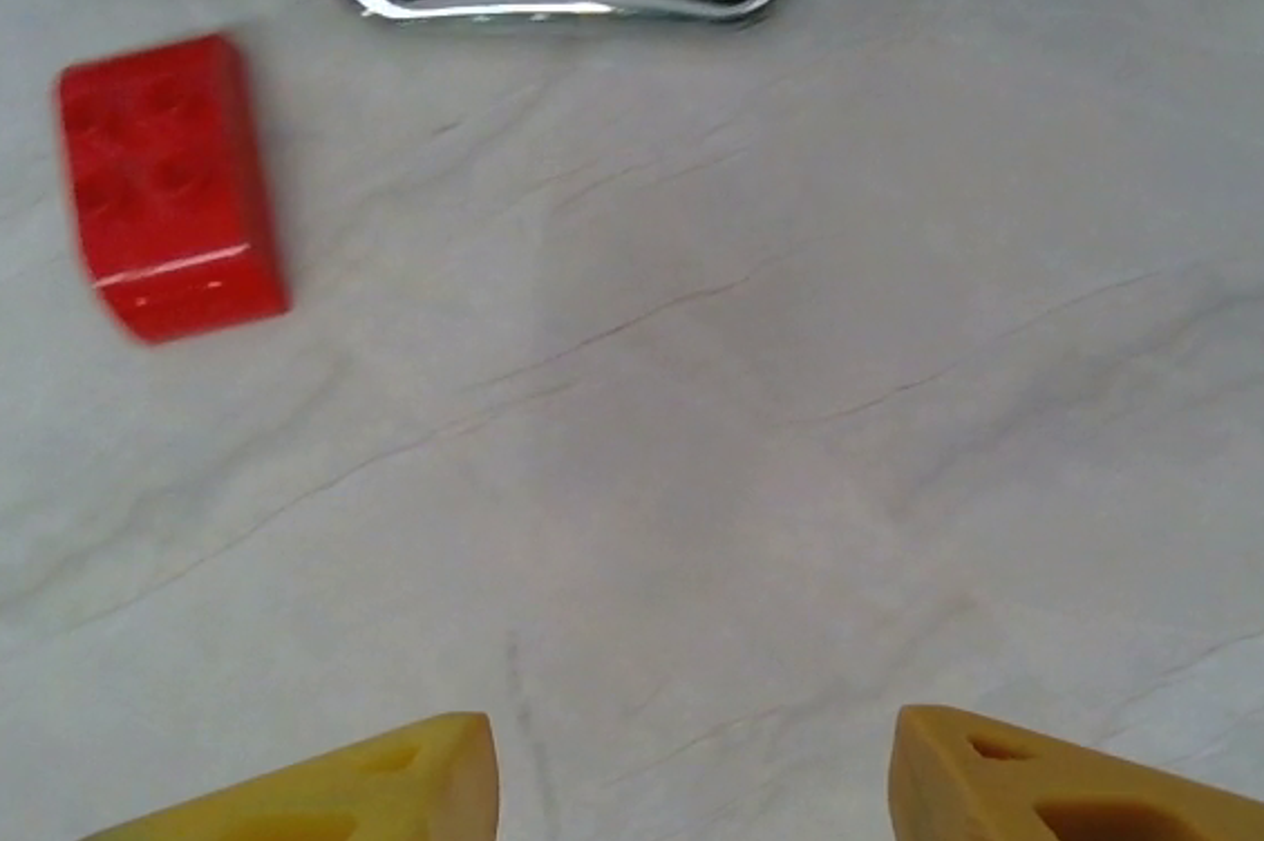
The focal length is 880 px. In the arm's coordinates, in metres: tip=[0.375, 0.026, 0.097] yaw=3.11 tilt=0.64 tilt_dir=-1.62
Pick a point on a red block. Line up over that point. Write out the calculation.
Red block: pixel (157, 121)
Going straight down, the gripper lands at: (683, 680)
Offset right in the picture ≈ -0.102 m
Offset up in the picture ≈ 0.109 m
Picture right, in the arm's axes = (cos(yaw), sin(yaw)) = (cos(3.11), sin(3.11)) = (-1.000, 0.032)
Picture up, in the arm's axes = (-sin(yaw), cos(yaw)) = (-0.032, -1.000)
Move = offset right × picture right + offset up × picture up = -0.102 × (-1.000, 0.032) + 0.109 × (-0.032, -1.000) = (0.099, -0.112) m
New position = tip + move = (0.375, 0.026) + (0.099, -0.112) = (0.474, -0.086) m
Distance to move = √(0.099² + (-0.112)²) = 0.149 m
Lined up to begin with (within 0.02 m)? 0.149 ≥ 0.02, so no
